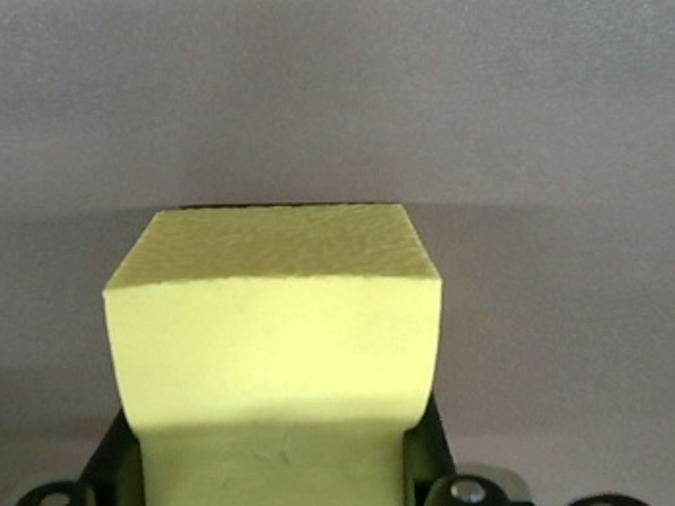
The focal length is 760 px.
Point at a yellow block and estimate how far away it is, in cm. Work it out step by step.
Location: (275, 327)
Edge pixels: (124, 410), (426, 400)
Size in the image = √((426 − 124)² + (410 − 400)²) = 302 px
Real size ≈ 5.3 cm
Depth = focal length × real size / size in the image = 760 × 5.3 / 302 = 13.3 cm
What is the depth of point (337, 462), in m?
0.135
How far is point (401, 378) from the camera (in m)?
0.133
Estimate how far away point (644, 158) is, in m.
0.185
